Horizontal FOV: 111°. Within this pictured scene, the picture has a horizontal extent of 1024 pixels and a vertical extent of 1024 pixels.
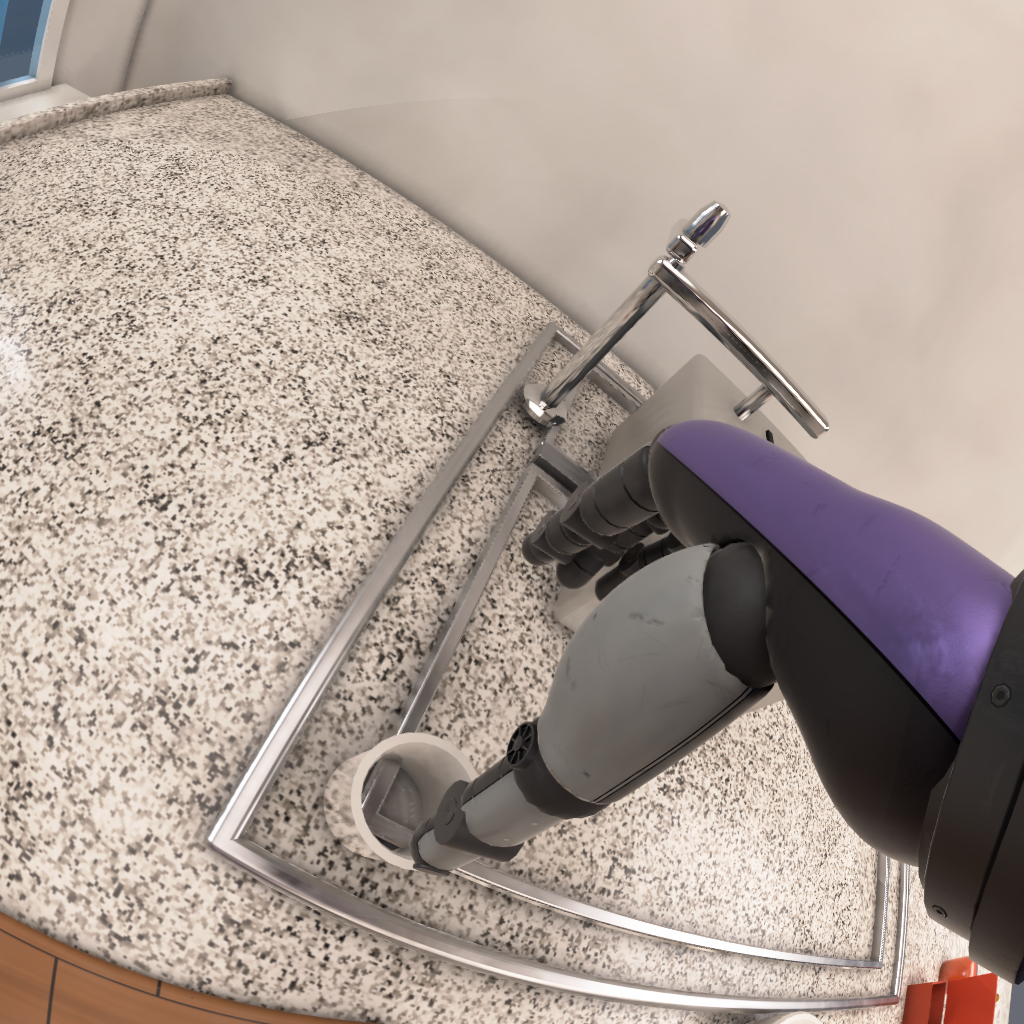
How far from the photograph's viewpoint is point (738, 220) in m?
0.71

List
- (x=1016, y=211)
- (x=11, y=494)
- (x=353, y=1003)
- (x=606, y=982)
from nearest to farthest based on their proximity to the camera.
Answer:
(x=353, y=1003) < (x=11, y=494) < (x=606, y=982) < (x=1016, y=211)

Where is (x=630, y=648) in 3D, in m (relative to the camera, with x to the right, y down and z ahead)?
(0.030, 0.034, 0.127)

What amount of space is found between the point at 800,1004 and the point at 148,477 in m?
0.91

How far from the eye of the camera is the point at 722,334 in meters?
0.52

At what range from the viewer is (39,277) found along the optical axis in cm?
35.9

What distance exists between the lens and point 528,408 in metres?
0.65

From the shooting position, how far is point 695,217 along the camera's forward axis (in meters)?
0.50

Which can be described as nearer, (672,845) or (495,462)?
(672,845)

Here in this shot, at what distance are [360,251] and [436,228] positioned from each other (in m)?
0.22

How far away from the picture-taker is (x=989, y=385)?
2.235 feet

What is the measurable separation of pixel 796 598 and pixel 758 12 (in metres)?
0.89

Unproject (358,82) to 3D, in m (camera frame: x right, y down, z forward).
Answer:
(-0.279, -0.781, 0.709)

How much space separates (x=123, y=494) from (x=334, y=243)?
1.593ft

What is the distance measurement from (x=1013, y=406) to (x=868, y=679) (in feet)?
3.65

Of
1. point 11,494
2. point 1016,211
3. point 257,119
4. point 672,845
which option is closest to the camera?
point 11,494

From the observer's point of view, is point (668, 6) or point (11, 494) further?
point (668, 6)

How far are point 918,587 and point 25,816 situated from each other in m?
0.43

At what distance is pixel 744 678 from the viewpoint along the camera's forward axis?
11.7cm

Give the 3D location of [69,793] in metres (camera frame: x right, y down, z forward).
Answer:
(-0.280, 0.178, 0.216)

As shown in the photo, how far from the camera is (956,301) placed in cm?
62.7

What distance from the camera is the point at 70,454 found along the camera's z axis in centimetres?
32.2

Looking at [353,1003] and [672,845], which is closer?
[353,1003]
